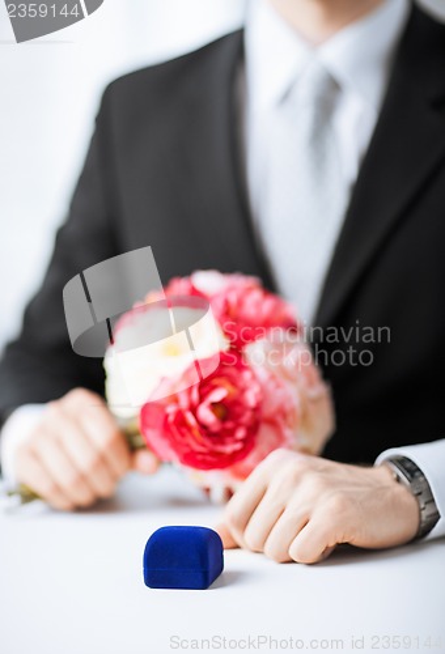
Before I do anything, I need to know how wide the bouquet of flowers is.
19.3cm

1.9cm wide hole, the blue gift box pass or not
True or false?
false

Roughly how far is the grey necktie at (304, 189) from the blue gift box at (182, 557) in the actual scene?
50.4cm

